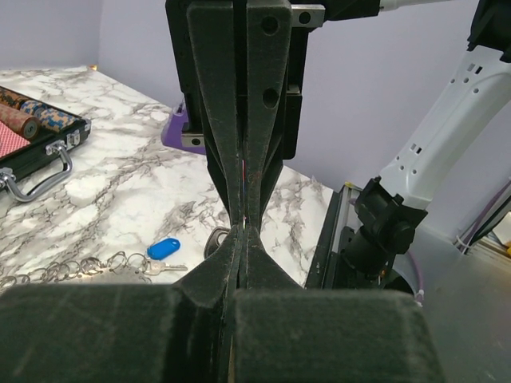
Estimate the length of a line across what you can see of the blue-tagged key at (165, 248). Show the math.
True size: about 4.3 cm
Edge pixels: (149, 256), (179, 242)
Apparent size = sqrt((179 - 149)^2 + (256 - 242)^2) = 33 px
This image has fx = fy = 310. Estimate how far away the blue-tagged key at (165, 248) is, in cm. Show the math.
Depth = focal length * true size / apparent size = 310 * 4.3 / 33 = 40.4 cm
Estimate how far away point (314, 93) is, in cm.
70.9
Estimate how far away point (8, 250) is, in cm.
31.6
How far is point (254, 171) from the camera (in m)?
0.158
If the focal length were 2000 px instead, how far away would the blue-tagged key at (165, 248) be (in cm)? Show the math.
Depth = focal length * true size / apparent size = 2000 * 4.3 / 33 = 260.6 cm
